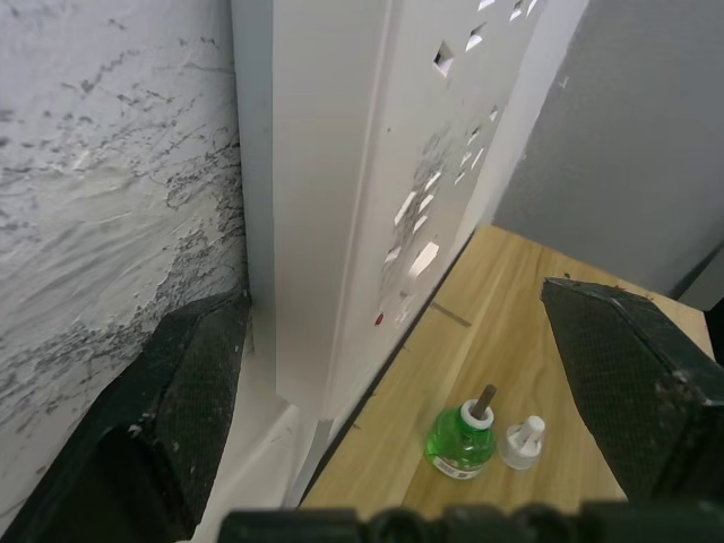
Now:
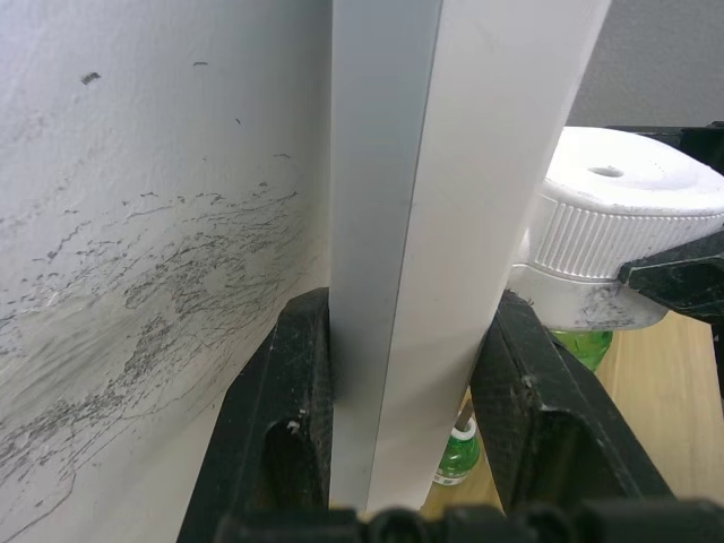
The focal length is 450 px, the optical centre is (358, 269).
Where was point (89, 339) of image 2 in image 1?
[120, 239]
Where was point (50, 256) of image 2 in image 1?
[84, 87]
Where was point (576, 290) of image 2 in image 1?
moved
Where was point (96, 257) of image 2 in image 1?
[141, 113]
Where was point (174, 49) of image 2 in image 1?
out of view
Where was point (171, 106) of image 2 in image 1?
out of view
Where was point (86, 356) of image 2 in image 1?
[114, 264]
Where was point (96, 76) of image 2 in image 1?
out of view
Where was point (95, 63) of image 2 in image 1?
out of view
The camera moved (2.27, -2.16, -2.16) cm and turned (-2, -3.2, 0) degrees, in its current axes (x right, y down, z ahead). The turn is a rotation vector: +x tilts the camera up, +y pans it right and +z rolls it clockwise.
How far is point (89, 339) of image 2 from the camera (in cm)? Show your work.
In image 1: (120, 239)
Lens distortion: small
Corrected for the turn = (120, 239) rotated by (2, 3.2, 0) degrees = (151, 224)
Shift in y = 224 - 339 = -115 px
Pixels from centre = 224 - 269 = -45 px
Depth = (focal length × move down - pixels from centre × move ahead) / shift = (450 × (-2.16) - (-45) × (-2.16)) / (-115) = (-972 - 97.2) / (-115) = -1069.2 / (-115) = 9.3 cm
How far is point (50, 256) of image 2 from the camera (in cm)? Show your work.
In image 1: (84, 87)
Lens distortion: small
Corrected for the turn = (84, 87) rotated by (2, 3.2, 0) degrees = (114, 75)
Shift in y = 75 - 256 = -181 px
Pixels from centre = 75 - 269 = -194 px
Depth = (focal length × move down - pixels from centre × move ahead) / shift = (450 × (-2.16) - (-194) × (-2.16)) / (-181) = (-972 - 419.04) / (-181) = -1391.04 / (-181) = 7.7 cm
